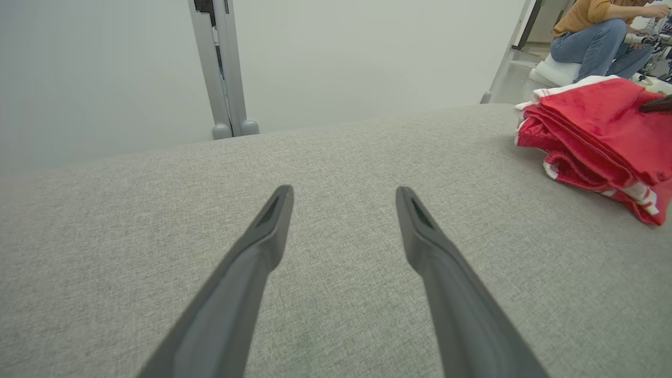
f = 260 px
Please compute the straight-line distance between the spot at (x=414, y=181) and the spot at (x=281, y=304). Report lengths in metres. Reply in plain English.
Just about 0.170 m.

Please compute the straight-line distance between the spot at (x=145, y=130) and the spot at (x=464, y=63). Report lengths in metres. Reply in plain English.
Just about 0.955 m.

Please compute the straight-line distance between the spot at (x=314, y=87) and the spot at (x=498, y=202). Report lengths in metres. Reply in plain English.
Just about 0.538 m.

